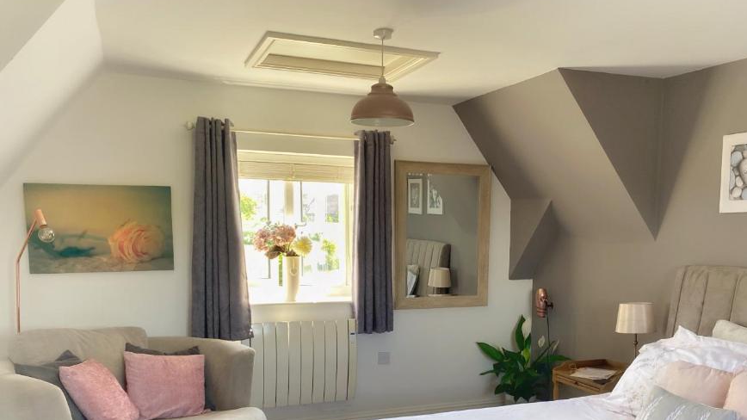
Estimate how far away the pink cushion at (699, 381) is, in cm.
274.2
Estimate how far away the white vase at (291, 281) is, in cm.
469.5
